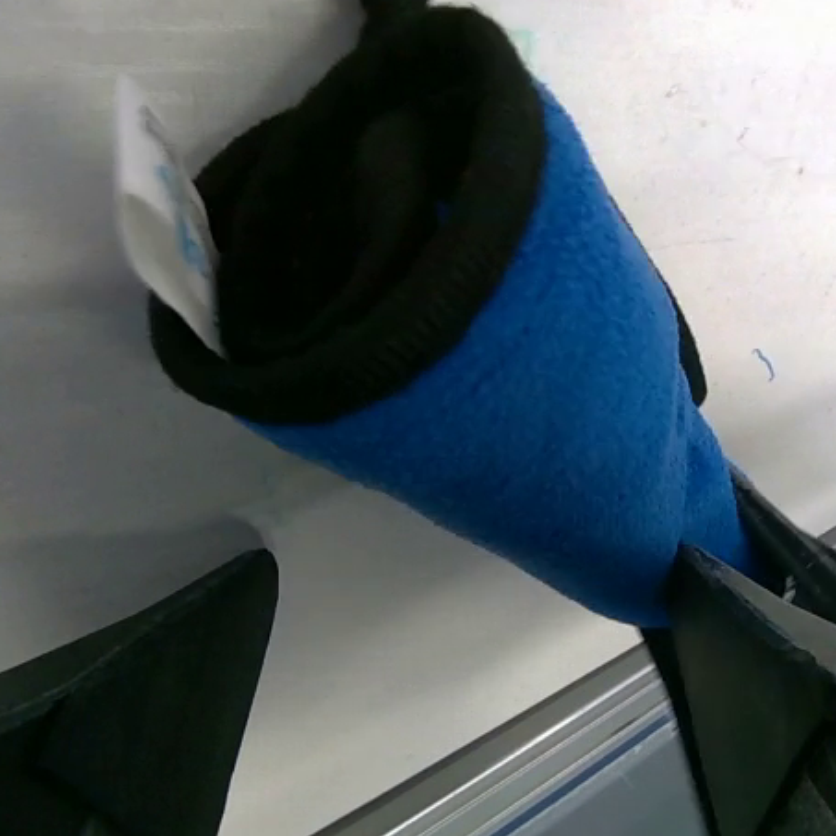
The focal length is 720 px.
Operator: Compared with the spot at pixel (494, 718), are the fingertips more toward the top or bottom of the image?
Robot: top
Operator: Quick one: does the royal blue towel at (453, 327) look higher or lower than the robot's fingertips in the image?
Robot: higher
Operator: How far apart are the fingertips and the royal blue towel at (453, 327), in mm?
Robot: 78 millimeters
